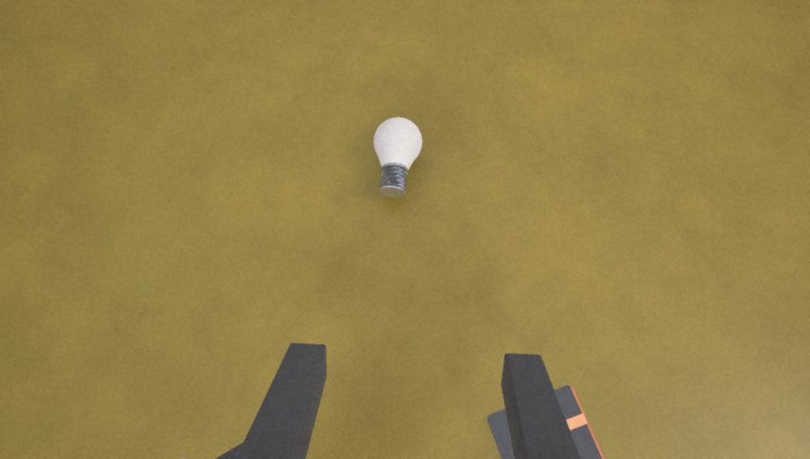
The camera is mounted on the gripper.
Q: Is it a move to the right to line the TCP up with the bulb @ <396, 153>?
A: No
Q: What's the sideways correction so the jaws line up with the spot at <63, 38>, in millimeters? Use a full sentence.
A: Taken left-right from the claw, the spot at <63, 38> is located 270 millimeters to the left.
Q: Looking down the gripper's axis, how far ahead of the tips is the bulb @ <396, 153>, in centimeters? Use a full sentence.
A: Moving straight along its axis, the tool tip reaches the level of the bulb @ <396, 153> after 22.4 centimeters.
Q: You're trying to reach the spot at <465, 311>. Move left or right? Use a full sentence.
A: To bring the tool in line with the spot at <465, 311>, nudge it right.
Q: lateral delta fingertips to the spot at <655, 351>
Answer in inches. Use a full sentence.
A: The lateral move that lines the hand up with the spot at <655, 351> is 5.6 inches to the right.
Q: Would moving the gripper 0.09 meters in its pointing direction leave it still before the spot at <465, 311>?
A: Yes
